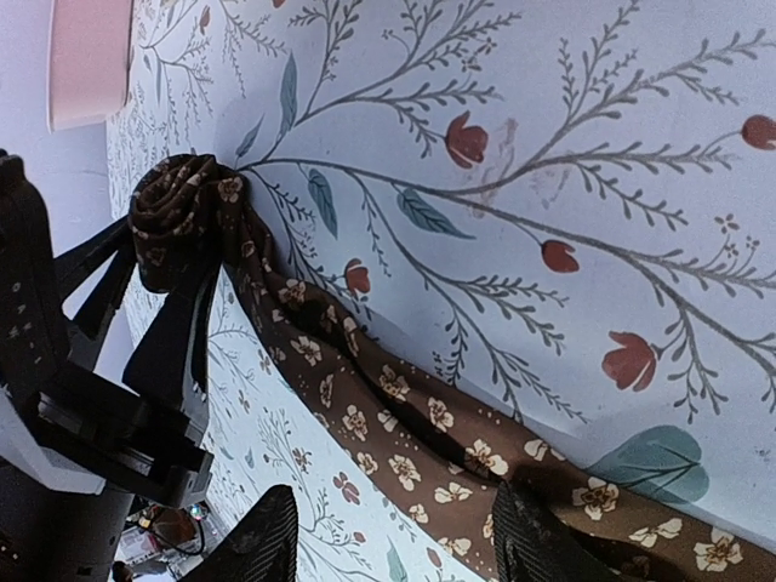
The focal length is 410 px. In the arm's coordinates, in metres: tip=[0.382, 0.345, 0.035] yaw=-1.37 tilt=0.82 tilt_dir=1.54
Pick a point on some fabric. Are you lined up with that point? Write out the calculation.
Fabric: at (438, 449)
Where the gripper would land if lowered vertically: (438, 469)
Error right in the picture ≈ -0.003 m
Error up in the picture ≈ 0.004 m
Picture right, in the arm's axes = (cos(yaw), sin(yaw)) = (cos(-1.37), sin(-1.37)) = (0.199, -0.980)
Picture up, in the arm's axes = (-sin(yaw), cos(yaw)) = (0.980, 0.199)
Move = error right · picture right + error up · picture up = -0.003 · (0.199, -0.980) + 0.004 · (0.980, 0.199) = (0.003, 0.004) m
Target = tip + move = (0.382, 0.345) + (0.003, 0.004) = (0.385, 0.349) m
Distance to move = √(0.003² + 0.004²) = 0.005 m
Lined up (within 0.02 m)? 0.005 < 0.02, so yes
